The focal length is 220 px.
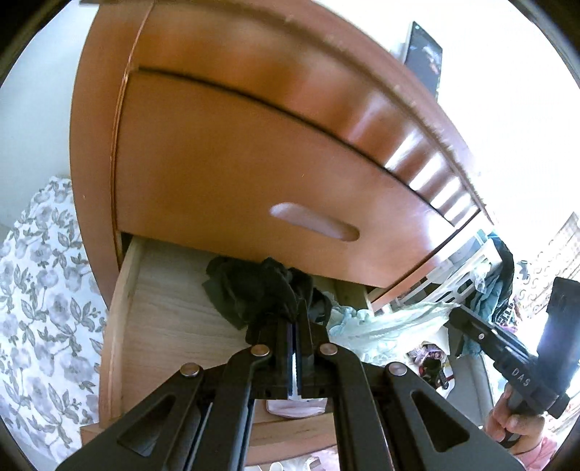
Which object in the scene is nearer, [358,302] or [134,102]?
[134,102]

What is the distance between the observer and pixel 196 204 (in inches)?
6.48

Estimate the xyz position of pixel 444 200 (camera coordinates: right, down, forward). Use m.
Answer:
(0.167, -0.052, 0.193)

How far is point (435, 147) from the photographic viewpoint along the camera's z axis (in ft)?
0.463

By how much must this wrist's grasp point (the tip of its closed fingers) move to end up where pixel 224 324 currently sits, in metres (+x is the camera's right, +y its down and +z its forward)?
(-0.084, 0.062, 0.138)

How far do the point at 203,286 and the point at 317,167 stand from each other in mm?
219

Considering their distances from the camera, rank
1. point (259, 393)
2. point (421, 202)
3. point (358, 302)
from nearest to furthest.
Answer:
point (259, 393) < point (421, 202) < point (358, 302)

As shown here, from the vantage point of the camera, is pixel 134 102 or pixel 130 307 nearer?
pixel 134 102

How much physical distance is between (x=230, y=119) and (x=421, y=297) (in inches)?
32.45

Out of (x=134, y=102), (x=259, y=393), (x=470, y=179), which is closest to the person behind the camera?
(x=259, y=393)

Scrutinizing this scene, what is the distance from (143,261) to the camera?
0.253 meters

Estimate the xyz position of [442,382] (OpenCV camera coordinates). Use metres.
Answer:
(0.637, 0.555, 0.635)

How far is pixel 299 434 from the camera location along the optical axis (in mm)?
167

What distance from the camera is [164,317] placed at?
9.00 inches

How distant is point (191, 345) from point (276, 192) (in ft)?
0.653

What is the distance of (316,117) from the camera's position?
0.124m

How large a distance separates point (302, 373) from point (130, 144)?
16.9 cm

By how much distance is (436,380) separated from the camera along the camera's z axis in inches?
23.52

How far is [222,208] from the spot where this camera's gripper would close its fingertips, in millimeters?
96

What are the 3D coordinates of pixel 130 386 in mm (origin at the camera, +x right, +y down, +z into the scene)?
(-168, 145, 156)

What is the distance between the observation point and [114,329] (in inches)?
5.65

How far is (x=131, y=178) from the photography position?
0.436 feet

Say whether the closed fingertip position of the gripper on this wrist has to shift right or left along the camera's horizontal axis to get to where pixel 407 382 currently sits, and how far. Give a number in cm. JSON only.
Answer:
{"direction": "right", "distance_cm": 4.0}

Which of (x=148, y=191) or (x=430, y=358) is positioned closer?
(x=148, y=191)

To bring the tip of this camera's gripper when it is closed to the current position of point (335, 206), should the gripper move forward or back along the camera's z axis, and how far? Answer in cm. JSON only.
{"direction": "forward", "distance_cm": 5.6}

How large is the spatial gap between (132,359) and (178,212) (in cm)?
17.1

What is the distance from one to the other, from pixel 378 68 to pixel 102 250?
27.5cm
